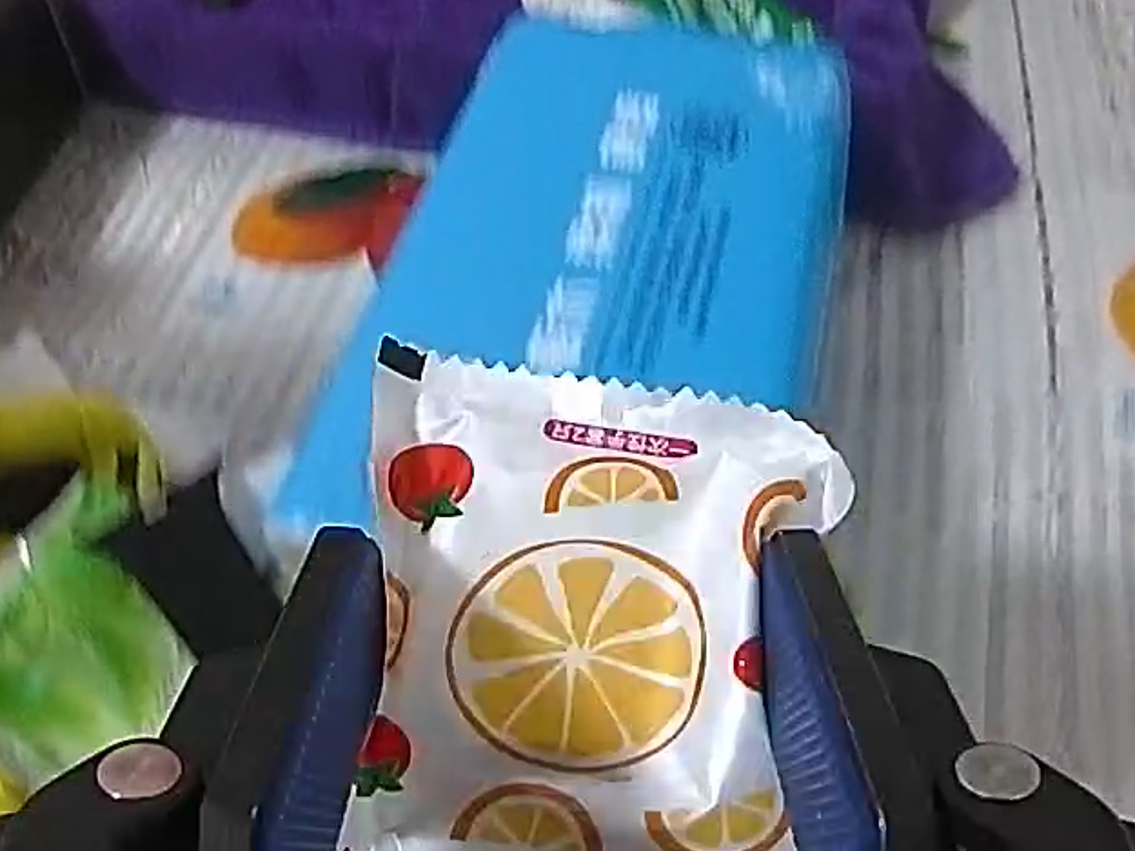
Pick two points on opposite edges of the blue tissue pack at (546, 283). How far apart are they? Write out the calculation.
Real size ≈ 8.7 cm
Edge pixels: (389, 259), (823, 327)
Size in the image = sqrt((823 - 389)^2 + (327 - 259)^2) = 439 px
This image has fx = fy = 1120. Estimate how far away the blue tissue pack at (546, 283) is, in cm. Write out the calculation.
Distance from the camera = focal length * real size / size in the image = 1120 * 8.7 / 439 = 22.2 cm
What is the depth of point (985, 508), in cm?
23.5
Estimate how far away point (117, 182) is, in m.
0.34
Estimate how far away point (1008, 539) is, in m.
0.23
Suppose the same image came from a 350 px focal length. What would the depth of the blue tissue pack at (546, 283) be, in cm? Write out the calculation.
Distance from the camera = focal length * real size / size in the image = 350 * 8.7 / 439 = 6.9 cm
